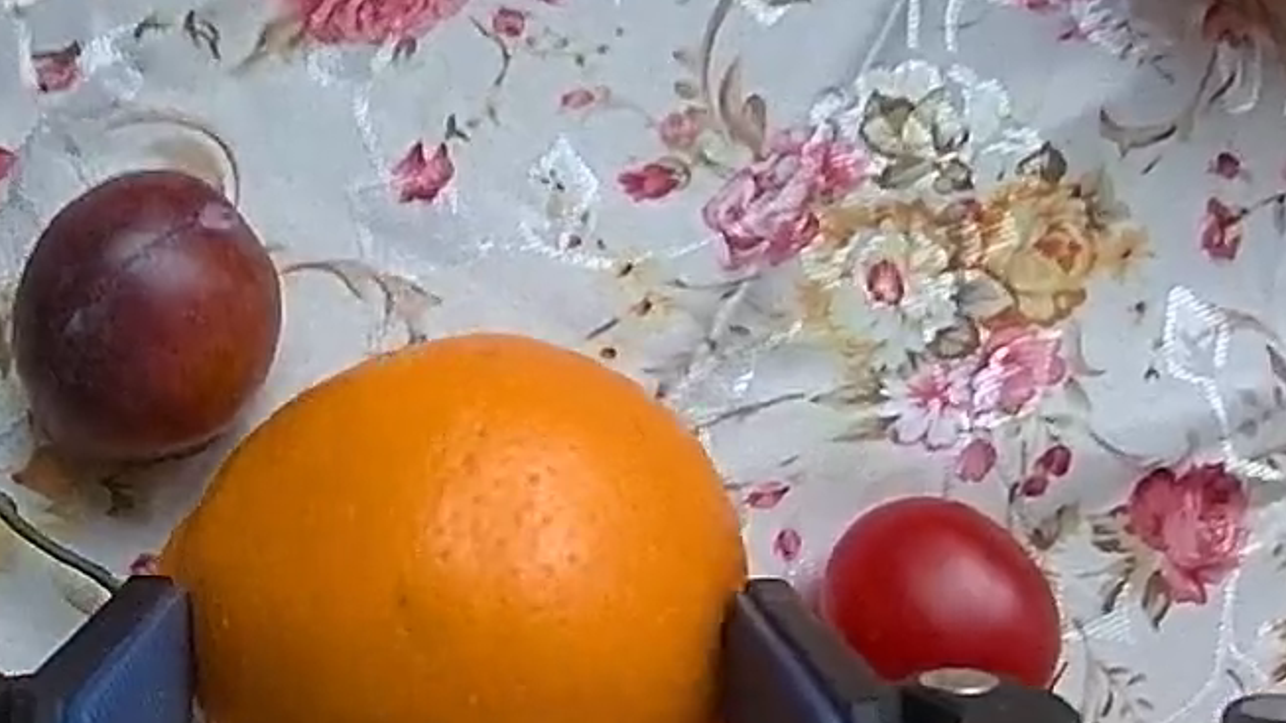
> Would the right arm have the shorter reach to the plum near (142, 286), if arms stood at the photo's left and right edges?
No.
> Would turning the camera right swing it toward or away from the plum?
Away from.
